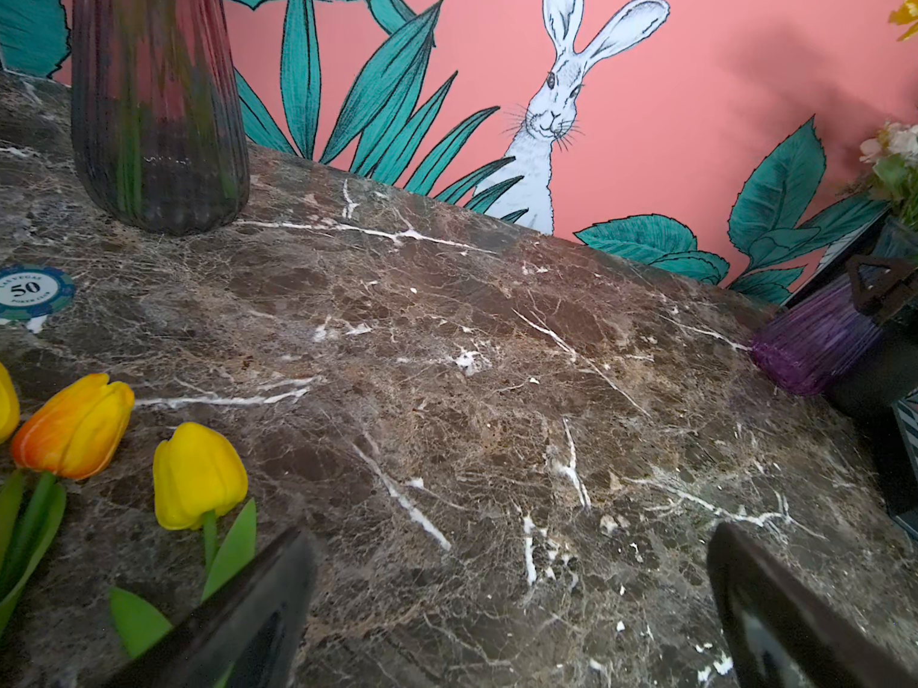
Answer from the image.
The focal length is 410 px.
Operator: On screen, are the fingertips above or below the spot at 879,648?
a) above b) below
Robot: a
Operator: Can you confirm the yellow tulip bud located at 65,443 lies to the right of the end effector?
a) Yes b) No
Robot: b
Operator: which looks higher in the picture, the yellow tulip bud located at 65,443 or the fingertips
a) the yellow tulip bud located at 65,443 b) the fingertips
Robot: a
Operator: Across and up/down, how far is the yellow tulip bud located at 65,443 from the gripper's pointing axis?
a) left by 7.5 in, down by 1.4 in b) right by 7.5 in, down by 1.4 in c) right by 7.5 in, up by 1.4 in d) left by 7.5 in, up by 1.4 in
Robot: a
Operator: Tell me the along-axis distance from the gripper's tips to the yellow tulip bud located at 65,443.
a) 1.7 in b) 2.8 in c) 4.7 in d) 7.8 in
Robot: b
